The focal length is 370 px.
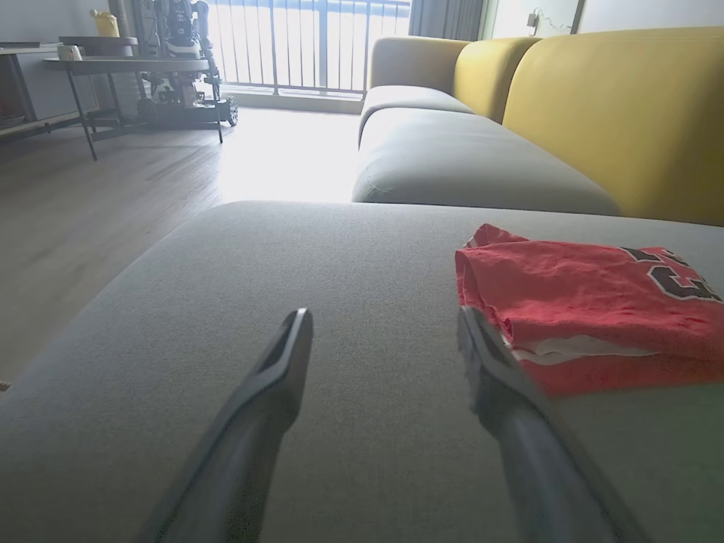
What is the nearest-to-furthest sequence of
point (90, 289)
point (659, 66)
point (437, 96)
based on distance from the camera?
point (659, 66) < point (90, 289) < point (437, 96)

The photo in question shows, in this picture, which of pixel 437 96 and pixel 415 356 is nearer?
pixel 415 356

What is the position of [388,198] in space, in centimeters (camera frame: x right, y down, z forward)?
(5.4, -15.0, 75.7)

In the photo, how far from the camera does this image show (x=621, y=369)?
0.843 ft

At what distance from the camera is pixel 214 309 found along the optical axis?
0.33 m

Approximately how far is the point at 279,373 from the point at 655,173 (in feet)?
2.98

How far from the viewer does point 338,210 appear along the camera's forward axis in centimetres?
53.6

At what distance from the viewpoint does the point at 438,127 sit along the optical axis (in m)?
1.14

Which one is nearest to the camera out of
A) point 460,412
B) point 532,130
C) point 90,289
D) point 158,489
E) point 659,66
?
point 158,489

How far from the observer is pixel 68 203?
156.0 centimetres

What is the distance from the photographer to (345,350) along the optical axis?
0.946 ft

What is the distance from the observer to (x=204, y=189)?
1.72 m

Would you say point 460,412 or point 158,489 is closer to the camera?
point 158,489

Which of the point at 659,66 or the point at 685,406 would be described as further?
the point at 659,66

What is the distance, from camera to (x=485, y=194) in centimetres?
74.6

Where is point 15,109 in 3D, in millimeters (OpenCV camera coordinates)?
(-1916, -894, 2016)

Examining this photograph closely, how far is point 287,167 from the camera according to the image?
80.74 inches

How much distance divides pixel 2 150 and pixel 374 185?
105.09 inches

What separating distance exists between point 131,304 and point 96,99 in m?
3.02

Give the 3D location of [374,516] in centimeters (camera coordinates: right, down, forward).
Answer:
(0.7, 13.6, 20.6)

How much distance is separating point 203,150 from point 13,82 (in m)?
1.00

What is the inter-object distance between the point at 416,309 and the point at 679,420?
8.03 inches

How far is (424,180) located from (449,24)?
3.43m
